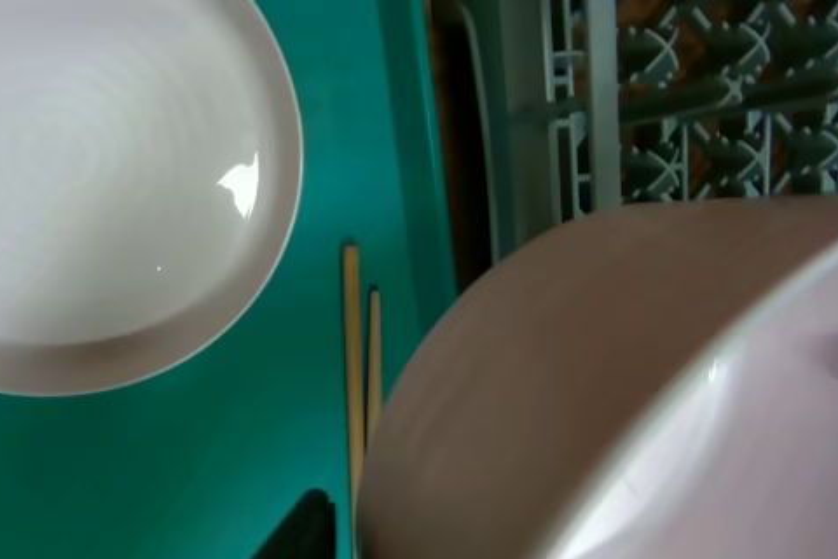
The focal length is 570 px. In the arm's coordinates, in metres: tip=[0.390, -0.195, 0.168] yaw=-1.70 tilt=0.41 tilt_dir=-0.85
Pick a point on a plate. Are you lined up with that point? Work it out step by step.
Plate: at (61, 133)
Going straight down, the gripper lands at: (275, 334)
Gap right in the image ≈ -0.080 m
Gap up in the image ≈ 0.082 m
Image right, in the arm's axes = (cos(yaw), sin(yaw)) = (cos(-1.70), sin(-1.70)) = (-0.129, -0.992)
Image up, in the arm's axes = (-sin(yaw), cos(yaw)) = (0.992, -0.129)
Move = gap right × image right + gap up × image up = -0.080 × (-0.129, -0.992) + 0.082 × (0.992, -0.129) = (0.092, 0.069) m
New position = tip + move = (0.390, -0.195) + (0.092, 0.069) = (0.482, -0.126) m
Distance to move = √(0.092² + 0.069²) = 0.115 m
Lined up (within 0.02 m)? 0.115 ≥ 0.02, so no
